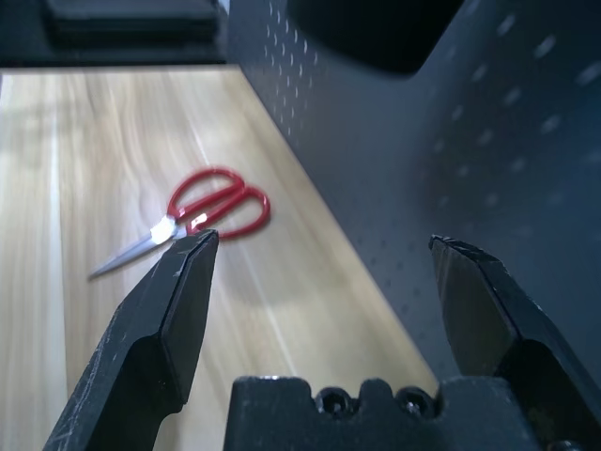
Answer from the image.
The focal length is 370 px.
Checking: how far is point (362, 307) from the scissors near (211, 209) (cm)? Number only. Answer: 16.2
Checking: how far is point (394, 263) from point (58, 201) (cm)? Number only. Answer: 29.0
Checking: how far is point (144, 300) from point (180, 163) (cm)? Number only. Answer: 31.8
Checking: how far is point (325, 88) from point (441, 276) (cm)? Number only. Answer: 26.0
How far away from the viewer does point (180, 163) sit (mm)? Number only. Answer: 385
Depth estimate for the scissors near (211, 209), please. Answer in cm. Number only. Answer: 34.7
